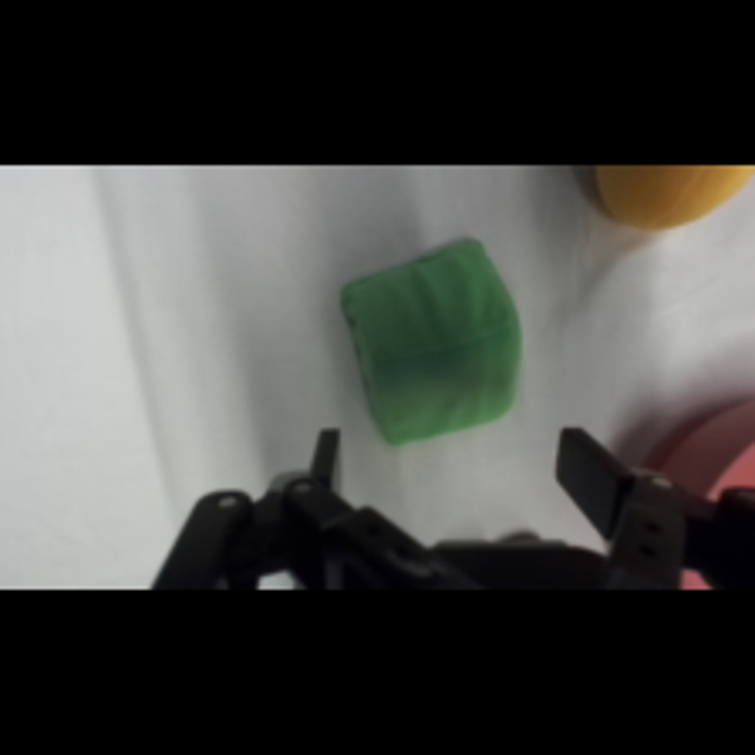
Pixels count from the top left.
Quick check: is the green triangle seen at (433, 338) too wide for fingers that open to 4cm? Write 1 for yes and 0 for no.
1
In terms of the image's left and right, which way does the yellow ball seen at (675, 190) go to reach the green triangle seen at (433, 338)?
left
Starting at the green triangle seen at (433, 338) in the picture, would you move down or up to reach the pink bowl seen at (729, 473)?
down
